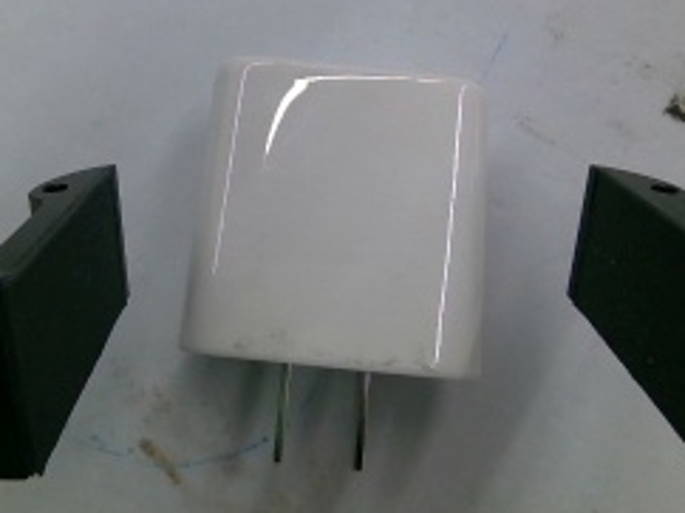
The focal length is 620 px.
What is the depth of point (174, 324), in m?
0.12
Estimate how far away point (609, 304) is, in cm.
9.1
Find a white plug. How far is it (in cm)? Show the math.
Location: (338, 262)
Edges: (193, 252), (483, 282)
Apparent size = √((483 - 193)² + (282 - 252)²) = 292 px
True size ≈ 4.7 cm
Distance = focal length × true size / apparent size = 620 × 4.7 / 292 = 10.0 cm
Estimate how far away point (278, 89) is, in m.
0.10
